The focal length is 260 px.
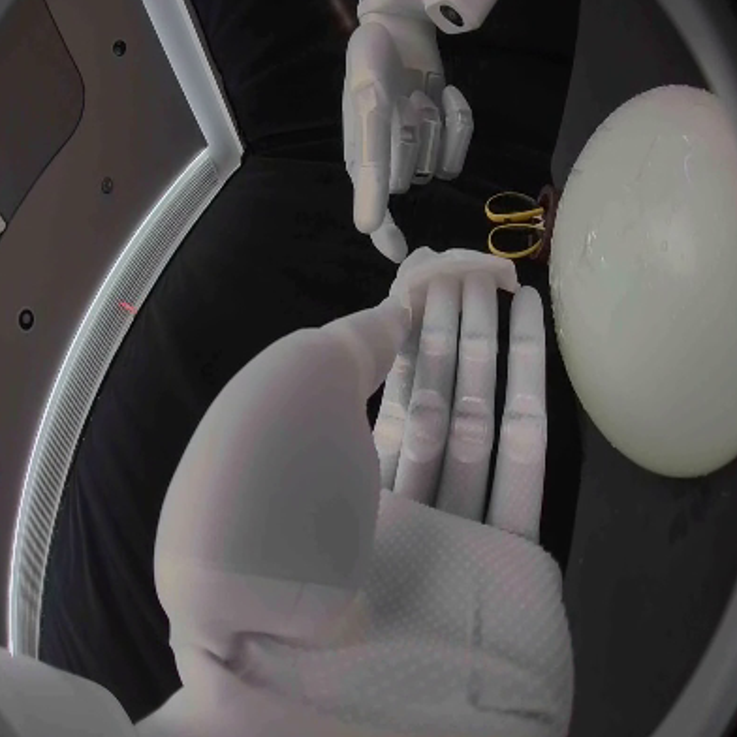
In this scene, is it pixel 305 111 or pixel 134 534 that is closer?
pixel 134 534

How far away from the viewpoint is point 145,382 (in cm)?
77.1

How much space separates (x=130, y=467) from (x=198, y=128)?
52.83 inches

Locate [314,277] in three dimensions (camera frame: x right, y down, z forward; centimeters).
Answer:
(-17.6, -24.5, 82.0)

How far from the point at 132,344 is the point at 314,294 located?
90.8cm

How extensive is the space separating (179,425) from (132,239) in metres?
0.812

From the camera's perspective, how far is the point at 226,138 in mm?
1064

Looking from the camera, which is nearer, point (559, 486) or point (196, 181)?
point (559, 486)

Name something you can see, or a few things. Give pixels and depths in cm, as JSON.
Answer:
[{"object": "scissors", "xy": [516, 228], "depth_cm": 31.2}]

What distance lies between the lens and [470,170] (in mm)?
941

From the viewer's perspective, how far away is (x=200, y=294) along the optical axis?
88.1 cm

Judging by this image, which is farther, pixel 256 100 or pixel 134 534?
pixel 256 100

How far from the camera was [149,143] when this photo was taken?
732 millimetres

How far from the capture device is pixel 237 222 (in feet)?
3.272

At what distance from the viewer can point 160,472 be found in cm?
64.2

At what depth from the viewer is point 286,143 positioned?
1.133 m

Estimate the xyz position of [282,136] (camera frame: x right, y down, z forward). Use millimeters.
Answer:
(-431, -1000, 1100)

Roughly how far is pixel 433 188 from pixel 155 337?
1.255 m
